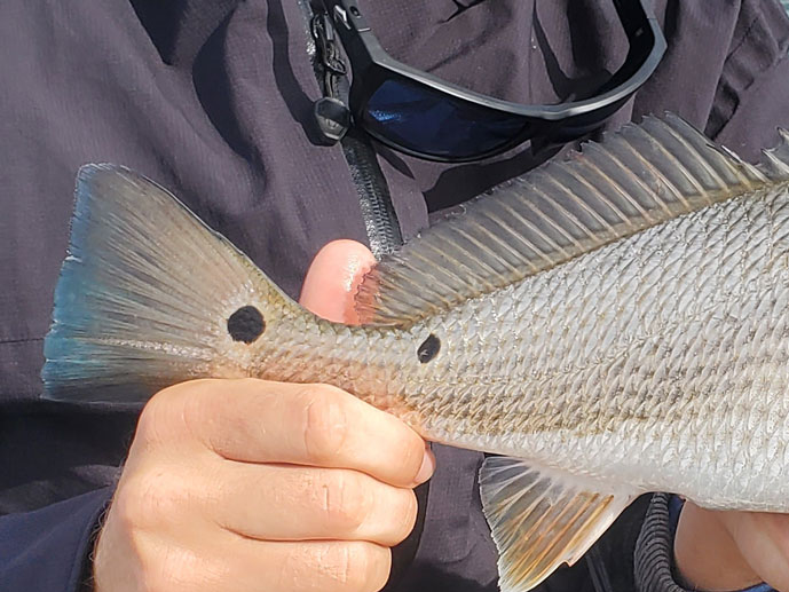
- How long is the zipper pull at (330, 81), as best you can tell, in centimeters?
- around 4.2 cm
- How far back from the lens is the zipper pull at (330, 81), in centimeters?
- 40.8 cm, roughly.
